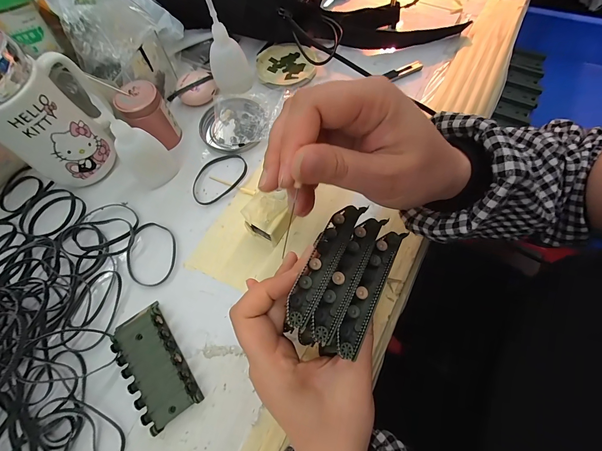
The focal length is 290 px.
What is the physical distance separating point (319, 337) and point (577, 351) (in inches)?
14.58

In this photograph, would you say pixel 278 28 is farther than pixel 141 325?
Yes

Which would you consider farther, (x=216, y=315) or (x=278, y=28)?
(x=278, y=28)

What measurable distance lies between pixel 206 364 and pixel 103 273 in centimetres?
13.7

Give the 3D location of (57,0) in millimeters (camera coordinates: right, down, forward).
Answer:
(-263, -244, 317)

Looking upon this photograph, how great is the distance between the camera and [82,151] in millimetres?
299

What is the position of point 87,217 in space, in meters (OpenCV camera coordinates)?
(-0.227, -0.009, 0.311)

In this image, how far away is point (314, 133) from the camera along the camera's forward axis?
0.143 meters

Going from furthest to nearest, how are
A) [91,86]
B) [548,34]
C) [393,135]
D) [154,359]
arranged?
[548,34] → [91,86] → [154,359] → [393,135]

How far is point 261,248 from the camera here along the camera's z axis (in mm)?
293

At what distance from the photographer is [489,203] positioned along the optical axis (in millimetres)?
192

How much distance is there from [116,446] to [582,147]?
1.524 ft

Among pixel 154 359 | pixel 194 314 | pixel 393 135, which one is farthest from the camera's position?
pixel 194 314

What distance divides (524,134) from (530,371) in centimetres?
29.5

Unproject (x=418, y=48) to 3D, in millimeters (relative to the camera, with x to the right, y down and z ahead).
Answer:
(159, -240, 397)

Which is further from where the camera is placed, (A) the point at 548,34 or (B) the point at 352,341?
(A) the point at 548,34

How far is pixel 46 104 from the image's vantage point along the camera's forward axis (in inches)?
10.08

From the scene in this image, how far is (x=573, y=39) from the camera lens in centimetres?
55.9

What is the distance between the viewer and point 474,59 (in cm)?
37.4

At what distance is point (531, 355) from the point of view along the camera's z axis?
0.368 metres

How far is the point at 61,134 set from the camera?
27.7cm

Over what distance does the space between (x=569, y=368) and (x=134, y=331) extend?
476mm

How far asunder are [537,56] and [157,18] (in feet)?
2.253
